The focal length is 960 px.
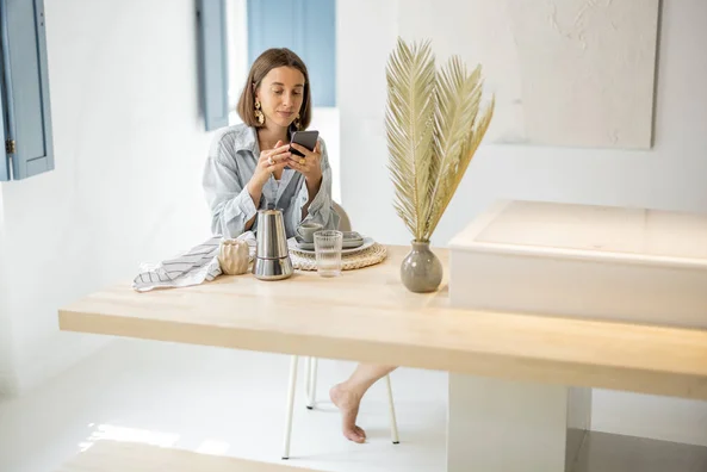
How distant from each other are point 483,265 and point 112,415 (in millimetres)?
2090

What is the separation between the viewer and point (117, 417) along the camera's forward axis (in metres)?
3.75

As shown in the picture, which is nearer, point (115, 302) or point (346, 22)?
point (115, 302)

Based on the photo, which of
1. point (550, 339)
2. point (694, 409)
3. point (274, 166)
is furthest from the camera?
point (694, 409)

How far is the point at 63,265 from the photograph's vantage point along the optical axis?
4394 millimetres

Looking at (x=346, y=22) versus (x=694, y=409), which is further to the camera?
(x=346, y=22)

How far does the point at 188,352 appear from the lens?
452 cm

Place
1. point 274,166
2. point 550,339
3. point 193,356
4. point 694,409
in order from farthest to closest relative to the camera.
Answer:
point 193,356 > point 694,409 > point 274,166 > point 550,339

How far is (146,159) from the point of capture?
5.18 metres

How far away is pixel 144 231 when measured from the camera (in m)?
5.19

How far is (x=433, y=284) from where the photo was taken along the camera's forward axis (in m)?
2.39

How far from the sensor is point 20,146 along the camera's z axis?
3.86 metres

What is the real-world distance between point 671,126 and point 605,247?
225 centimetres

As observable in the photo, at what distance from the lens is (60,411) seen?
12.7ft

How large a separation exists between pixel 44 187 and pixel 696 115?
2.89 metres

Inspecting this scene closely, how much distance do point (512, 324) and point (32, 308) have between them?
2695 millimetres

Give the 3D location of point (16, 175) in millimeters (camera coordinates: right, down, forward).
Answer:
(-1359, -242, 3857)

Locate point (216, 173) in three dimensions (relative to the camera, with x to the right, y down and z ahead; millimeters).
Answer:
(-469, -214, 3277)

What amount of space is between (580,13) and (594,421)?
5.90 ft

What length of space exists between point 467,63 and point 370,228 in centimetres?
93

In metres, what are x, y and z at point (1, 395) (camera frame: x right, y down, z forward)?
(-1.49, 0.68, 4.07)

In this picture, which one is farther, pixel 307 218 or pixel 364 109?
pixel 364 109

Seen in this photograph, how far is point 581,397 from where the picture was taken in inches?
99.9
